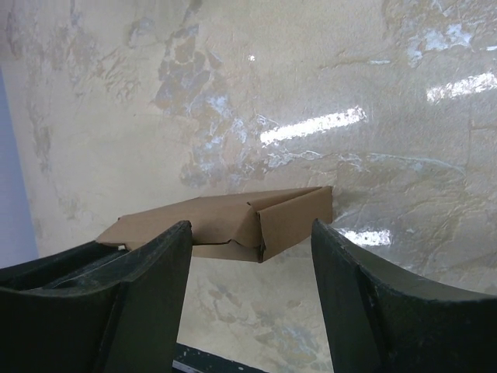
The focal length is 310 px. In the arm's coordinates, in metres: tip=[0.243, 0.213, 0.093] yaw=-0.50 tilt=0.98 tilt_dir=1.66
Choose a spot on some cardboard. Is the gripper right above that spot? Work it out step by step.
Cardboard: pixel (249, 227)
Going straight down, the gripper lands at: (251, 227)
Offset right in the picture ≈ 0.001 m
Offset up in the picture ≈ 0.000 m
Picture right, in the arm's axes = (cos(yaw), sin(yaw)) = (cos(-0.50), sin(-0.50)) = (0.878, -0.479)
Picture up, in the arm's axes = (-sin(yaw), cos(yaw)) = (0.479, 0.878)
Move = offset right * picture right + offset up * picture up = 0.001 * (0.878, -0.479) + 0.000 * (0.479, 0.878) = (0.001, 0.000) m
Goal = tip + move = (0.243, 0.213) + (0.001, 0.000) = (0.244, 0.213) m
Length of the move = sqrt(0.001^2 + 0.000^2) = 0.001 m
Lined up (within 0.02 m)? 0.001 < 0.02, so yes
